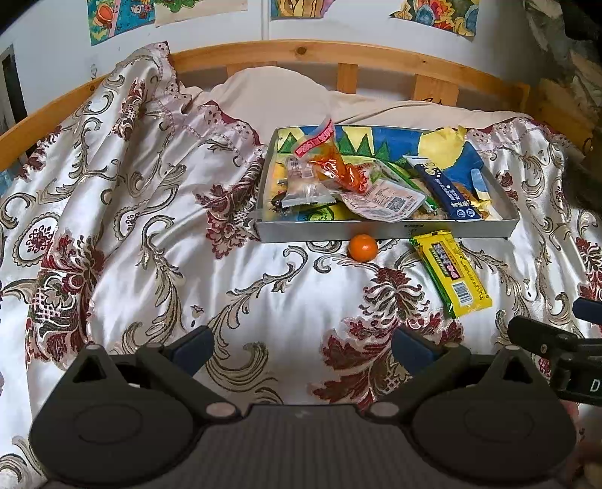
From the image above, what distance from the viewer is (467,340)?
239 millimetres

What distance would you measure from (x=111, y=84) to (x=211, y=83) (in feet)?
0.900

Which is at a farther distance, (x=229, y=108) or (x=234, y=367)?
(x=229, y=108)

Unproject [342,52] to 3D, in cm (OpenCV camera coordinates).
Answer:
(8.8, -47.3, 49.6)

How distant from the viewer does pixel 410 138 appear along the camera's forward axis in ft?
1.515

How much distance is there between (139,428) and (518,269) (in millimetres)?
393

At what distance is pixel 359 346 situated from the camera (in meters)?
0.234

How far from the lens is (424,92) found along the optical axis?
0.544 m

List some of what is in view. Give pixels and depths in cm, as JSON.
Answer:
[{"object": "small round orange fruit", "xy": [362, 246], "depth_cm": 30.8}]

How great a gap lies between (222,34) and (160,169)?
44.8cm

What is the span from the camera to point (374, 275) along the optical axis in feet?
0.936

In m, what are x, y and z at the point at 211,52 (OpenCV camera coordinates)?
(-0.221, -0.501, 0.501)

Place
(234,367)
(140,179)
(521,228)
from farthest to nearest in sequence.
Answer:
(140,179), (521,228), (234,367)

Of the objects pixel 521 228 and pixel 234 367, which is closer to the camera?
pixel 234 367

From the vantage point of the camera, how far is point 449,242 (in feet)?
0.965

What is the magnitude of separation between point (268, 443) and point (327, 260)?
26.7 cm

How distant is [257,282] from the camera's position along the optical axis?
0.934 ft

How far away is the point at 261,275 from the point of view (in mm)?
293
